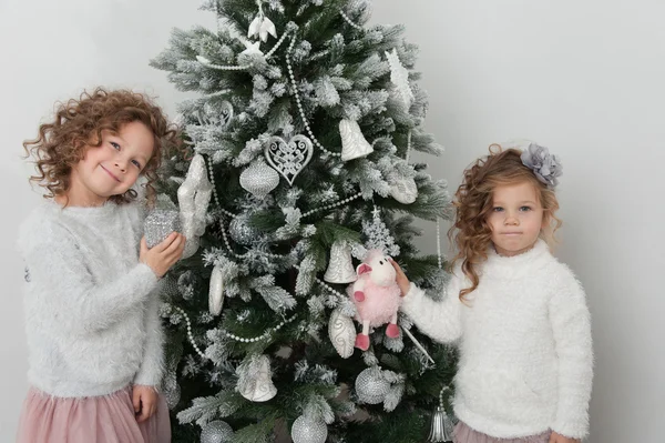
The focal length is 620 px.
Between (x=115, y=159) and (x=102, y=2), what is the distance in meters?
0.86

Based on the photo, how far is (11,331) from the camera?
1.92 metres

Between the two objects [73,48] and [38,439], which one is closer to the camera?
[38,439]

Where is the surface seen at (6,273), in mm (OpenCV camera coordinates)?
(-995, 159, 1897)

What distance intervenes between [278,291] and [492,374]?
0.52 metres

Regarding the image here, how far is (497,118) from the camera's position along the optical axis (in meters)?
2.03

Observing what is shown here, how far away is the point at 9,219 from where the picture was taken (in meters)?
1.89

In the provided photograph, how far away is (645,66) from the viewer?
1675 mm

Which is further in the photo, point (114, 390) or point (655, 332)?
point (655, 332)

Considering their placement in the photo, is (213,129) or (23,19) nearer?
(213,129)

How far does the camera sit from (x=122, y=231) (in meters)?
1.40

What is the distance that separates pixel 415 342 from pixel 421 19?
1.17 meters

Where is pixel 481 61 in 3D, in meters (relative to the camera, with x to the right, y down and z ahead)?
(0.49, -0.52, 2.04)

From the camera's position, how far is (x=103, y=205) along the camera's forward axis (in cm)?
138

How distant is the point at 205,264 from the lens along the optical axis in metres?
1.35

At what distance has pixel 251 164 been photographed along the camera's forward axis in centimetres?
132

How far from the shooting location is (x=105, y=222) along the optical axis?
1.37 metres

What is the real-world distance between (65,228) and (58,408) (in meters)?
0.37

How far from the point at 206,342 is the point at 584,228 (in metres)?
1.13

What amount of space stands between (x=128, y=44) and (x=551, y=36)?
4.32 feet

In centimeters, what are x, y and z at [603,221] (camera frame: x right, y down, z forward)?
(77, 0, 177)
